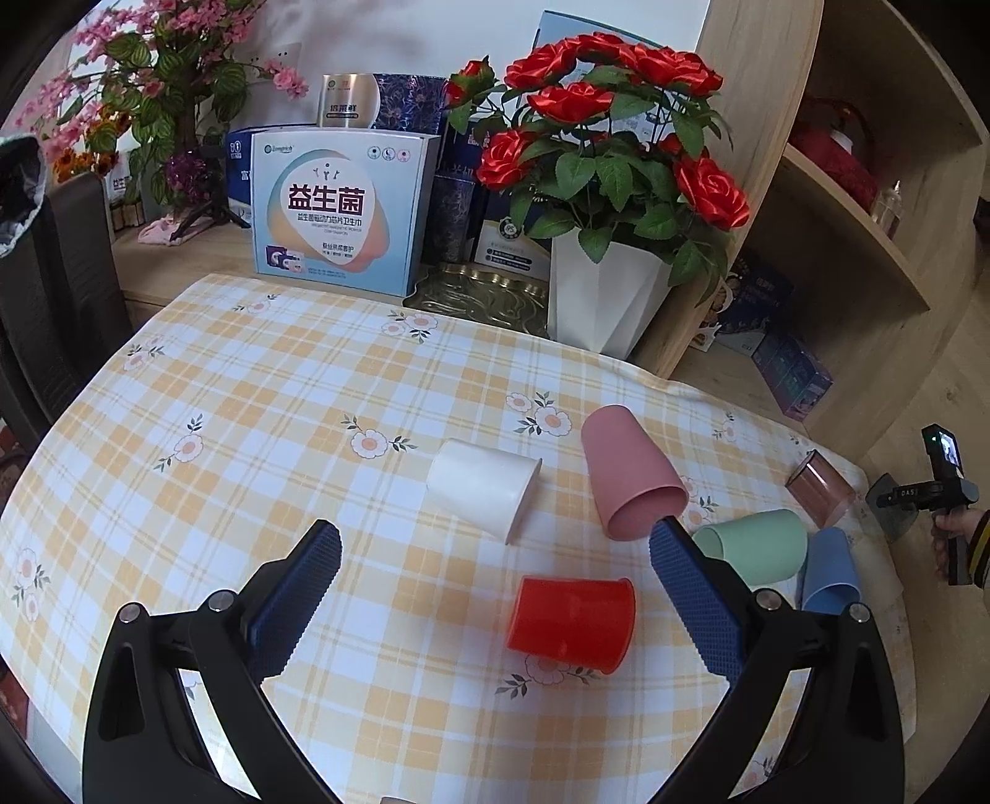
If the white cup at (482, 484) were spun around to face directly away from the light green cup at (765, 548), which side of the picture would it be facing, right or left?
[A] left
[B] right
[A]
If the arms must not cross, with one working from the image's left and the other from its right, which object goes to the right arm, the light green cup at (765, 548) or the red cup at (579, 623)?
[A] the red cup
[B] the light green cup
[B]
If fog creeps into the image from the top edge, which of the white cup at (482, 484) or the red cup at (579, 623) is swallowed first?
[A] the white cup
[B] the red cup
[A]
